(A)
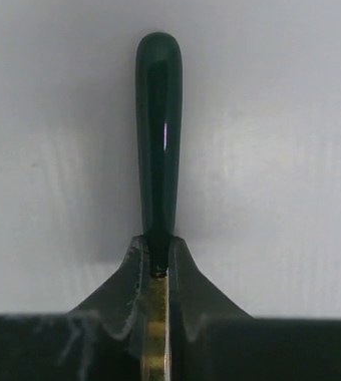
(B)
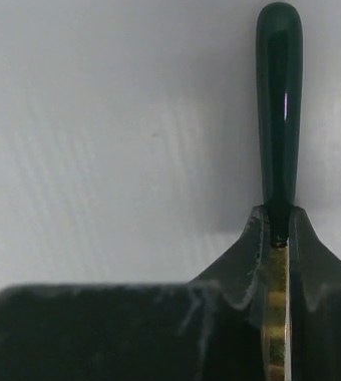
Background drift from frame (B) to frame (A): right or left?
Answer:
left
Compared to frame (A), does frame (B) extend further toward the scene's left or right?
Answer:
left
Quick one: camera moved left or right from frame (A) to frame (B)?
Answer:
left
